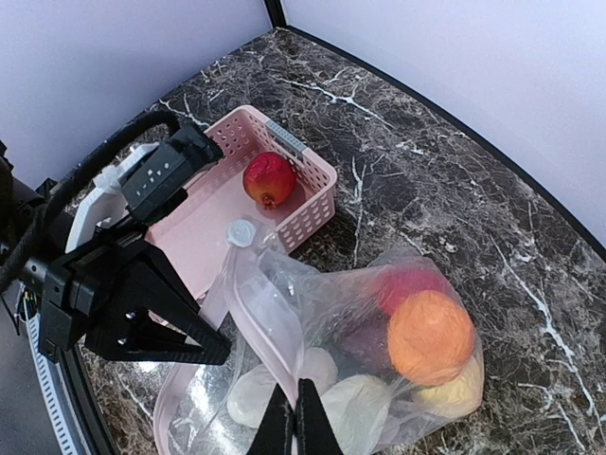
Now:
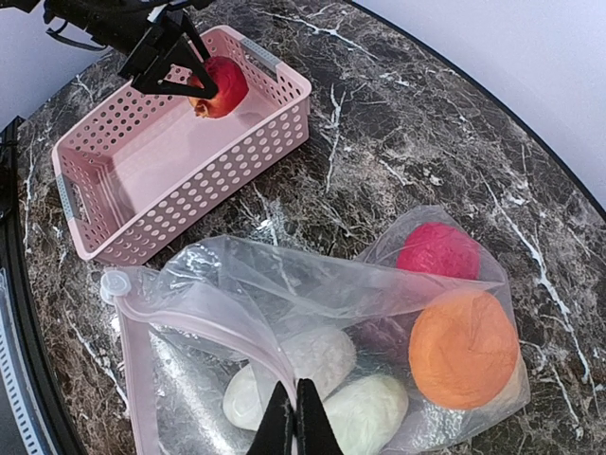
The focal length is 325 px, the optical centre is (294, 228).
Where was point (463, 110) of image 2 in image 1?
[474, 174]
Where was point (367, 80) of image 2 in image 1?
[385, 151]
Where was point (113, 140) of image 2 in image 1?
hidden
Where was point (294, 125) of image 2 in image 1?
[323, 207]
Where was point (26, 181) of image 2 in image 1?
hidden
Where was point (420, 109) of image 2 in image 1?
[435, 177]
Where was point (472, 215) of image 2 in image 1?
[483, 277]
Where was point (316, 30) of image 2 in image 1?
[334, 99]
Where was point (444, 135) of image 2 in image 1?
[457, 202]
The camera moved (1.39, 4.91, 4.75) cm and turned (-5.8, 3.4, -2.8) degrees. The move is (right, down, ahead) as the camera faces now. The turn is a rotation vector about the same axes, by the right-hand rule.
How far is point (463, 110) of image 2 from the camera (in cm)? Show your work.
Match in image 1: (474, 174)
Lens distortion: too large to triangulate
Estimated depth ≈ 37.2 cm
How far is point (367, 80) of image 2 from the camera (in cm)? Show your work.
Match in image 1: (385, 151)
Lens distortion: too large to triangulate
Estimated depth ≈ 41.1 cm
